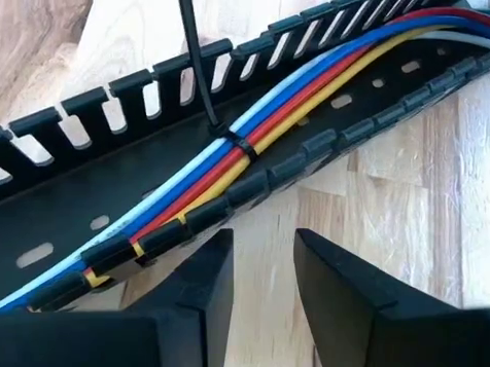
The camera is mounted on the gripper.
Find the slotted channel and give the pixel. (62,190)
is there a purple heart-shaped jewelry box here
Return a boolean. false
